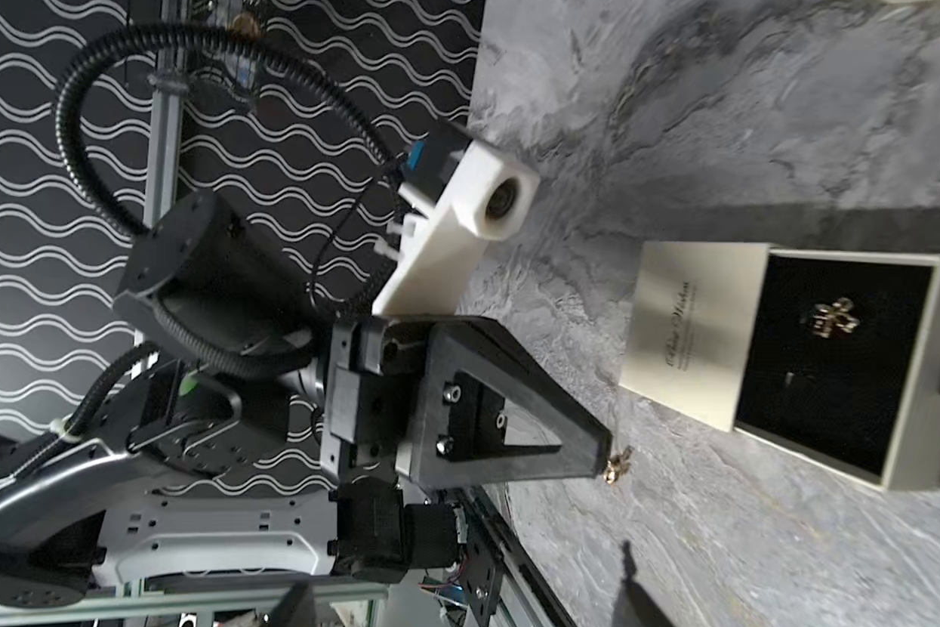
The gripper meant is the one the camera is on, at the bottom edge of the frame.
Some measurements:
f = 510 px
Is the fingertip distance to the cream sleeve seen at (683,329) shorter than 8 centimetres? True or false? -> False
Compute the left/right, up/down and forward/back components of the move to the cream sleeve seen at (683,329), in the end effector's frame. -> Right by 10.5 centimetres, down by 2.6 centimetres, forward by 16.1 centimetres
